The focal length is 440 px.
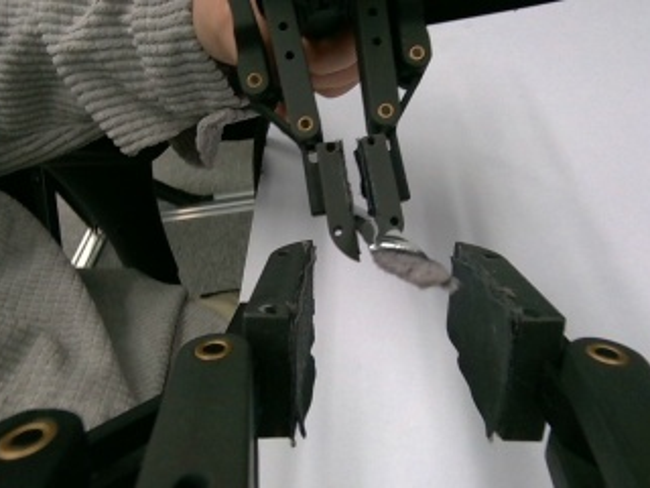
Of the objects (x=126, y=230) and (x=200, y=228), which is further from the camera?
(x=200, y=228)

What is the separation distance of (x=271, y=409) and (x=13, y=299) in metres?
0.28

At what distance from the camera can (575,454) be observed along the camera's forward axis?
0.06 m

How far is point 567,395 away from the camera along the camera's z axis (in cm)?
6.4

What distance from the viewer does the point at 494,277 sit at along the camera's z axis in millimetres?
82

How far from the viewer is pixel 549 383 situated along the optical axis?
6.9 cm

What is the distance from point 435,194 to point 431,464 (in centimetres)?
16.9

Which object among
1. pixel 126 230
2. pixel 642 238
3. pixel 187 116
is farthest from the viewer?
pixel 126 230

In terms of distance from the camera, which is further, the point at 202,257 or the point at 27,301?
the point at 202,257

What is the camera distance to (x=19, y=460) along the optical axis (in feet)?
0.17

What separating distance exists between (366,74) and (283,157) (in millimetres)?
216

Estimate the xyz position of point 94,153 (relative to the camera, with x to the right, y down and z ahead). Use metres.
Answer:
(-0.210, -0.083, 0.407)

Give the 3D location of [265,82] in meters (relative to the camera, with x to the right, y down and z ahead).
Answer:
(-0.020, -0.055, 0.151)

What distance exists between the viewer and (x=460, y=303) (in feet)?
0.31

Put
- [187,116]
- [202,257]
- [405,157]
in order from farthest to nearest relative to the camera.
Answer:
1. [202,257]
2. [405,157]
3. [187,116]

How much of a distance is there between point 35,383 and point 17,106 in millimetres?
181

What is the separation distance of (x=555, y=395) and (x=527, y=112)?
311 mm

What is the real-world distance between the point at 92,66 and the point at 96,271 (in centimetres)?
20.7

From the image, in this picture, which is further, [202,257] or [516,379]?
[202,257]

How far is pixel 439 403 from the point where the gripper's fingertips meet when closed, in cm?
12.1

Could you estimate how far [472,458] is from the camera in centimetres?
18.6

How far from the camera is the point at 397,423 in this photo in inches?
7.99

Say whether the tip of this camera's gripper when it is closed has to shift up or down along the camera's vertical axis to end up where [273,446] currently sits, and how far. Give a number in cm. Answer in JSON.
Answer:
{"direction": "down", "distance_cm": 8.8}

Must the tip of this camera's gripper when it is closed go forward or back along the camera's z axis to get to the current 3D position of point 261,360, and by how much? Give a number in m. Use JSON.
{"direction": "back", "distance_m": 0.039}

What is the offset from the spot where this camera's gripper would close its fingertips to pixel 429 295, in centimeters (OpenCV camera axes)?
(4.6, 2.0, 13.2)

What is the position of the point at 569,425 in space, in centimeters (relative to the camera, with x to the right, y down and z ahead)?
(3.7, 2.7, 6.5)

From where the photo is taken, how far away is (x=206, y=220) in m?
1.21
